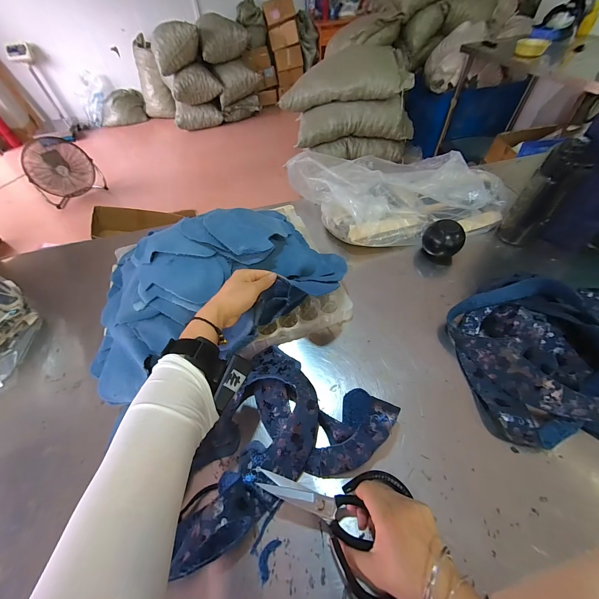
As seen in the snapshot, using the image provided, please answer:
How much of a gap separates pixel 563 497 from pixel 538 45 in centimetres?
270.0

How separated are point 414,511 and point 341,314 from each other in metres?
0.290

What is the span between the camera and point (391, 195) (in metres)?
0.653

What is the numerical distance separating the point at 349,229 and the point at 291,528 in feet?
1.740

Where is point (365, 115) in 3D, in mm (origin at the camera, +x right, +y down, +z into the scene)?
(545, -1527, 2186)

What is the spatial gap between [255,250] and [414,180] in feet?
1.715

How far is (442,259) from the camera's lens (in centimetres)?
60.4

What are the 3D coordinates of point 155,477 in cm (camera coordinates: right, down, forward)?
(-11.4, 14.1, 20.9)

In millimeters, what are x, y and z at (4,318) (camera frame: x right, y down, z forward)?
(-567, 37, 508)

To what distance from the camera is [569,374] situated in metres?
0.398

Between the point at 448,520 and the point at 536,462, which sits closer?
the point at 448,520

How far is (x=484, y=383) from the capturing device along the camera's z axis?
41.7 centimetres

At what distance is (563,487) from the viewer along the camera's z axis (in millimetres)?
339

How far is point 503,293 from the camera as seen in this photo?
0.462 m

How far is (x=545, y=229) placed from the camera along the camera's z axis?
2.004ft

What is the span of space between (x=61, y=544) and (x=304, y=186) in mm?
708

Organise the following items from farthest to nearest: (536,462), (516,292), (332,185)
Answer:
(332,185) → (516,292) → (536,462)

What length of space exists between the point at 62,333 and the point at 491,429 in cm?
88.1

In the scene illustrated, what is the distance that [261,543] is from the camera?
318 millimetres

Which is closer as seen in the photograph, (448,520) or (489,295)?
(448,520)

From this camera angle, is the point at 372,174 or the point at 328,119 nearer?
the point at 372,174

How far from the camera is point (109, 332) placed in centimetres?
44.0

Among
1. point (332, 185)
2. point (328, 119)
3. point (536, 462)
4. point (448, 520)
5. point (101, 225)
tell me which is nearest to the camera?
point (448, 520)
